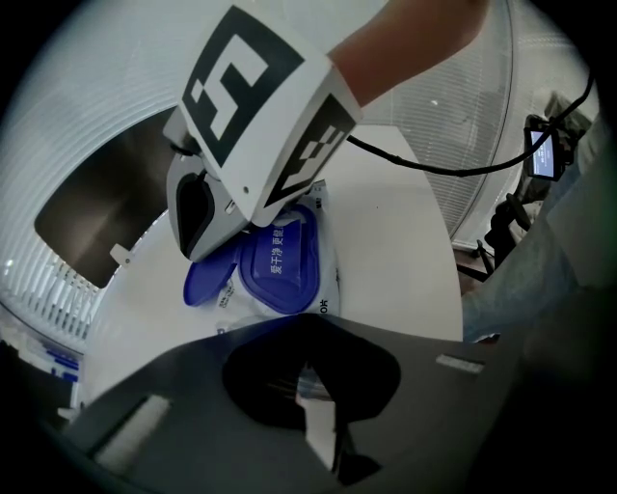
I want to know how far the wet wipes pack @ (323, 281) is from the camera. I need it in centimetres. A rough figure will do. 12 centimetres
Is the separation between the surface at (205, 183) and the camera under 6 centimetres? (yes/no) No
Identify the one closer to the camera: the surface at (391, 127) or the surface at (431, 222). The surface at (431, 222)
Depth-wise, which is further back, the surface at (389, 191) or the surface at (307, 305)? The surface at (389, 191)
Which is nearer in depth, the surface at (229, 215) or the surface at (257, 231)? The surface at (229, 215)
